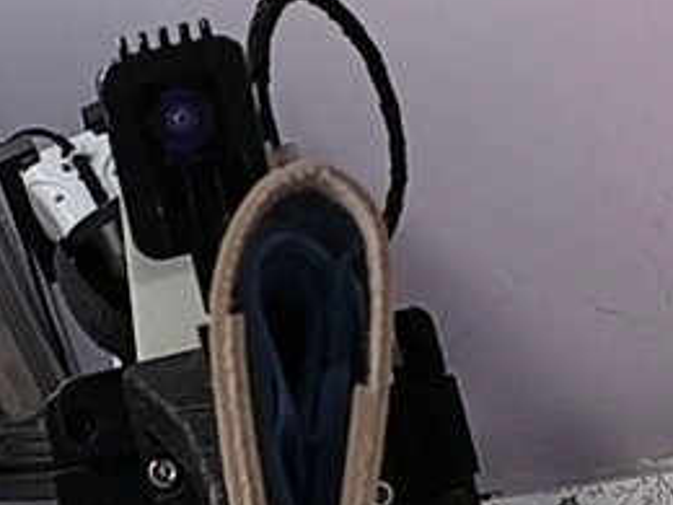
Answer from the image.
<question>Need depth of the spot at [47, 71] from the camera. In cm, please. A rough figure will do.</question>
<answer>69 cm.</answer>
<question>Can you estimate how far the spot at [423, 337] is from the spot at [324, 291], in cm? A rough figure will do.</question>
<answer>14 cm.</answer>
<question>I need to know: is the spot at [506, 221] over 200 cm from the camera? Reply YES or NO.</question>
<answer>NO.</answer>
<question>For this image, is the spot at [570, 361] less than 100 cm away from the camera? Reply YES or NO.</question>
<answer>YES.</answer>
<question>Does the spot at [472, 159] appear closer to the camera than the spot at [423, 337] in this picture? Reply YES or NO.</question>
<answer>NO.</answer>
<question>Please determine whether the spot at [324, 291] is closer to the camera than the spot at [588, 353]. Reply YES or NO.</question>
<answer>YES.</answer>
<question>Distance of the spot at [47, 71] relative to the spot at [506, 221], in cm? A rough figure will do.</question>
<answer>39 cm.</answer>
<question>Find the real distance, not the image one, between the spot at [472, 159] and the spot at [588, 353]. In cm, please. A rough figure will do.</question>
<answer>20 cm.</answer>
